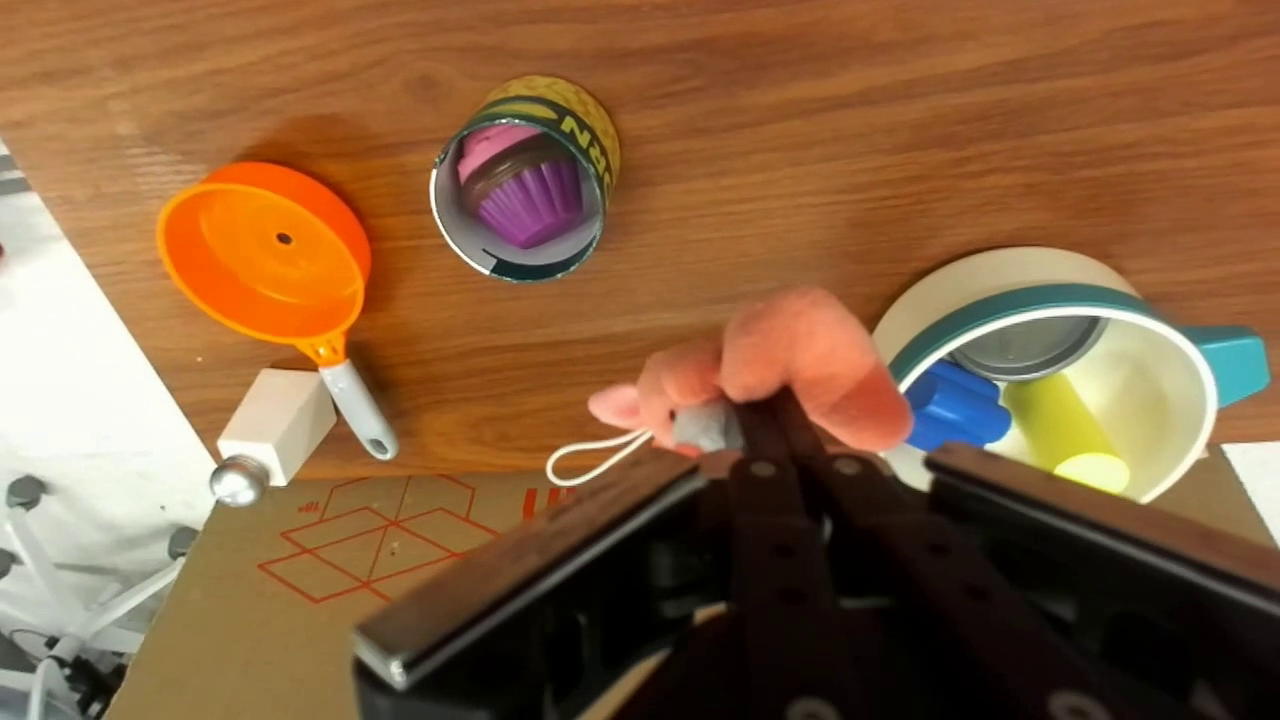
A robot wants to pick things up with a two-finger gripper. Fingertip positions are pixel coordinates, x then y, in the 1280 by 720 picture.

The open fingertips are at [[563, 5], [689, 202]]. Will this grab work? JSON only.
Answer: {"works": false, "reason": "slips"}

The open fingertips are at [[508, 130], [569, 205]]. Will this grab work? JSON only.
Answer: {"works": false, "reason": "too_narrow"}

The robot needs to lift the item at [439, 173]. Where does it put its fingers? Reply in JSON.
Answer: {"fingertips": [[439, 110], [627, 229]]}

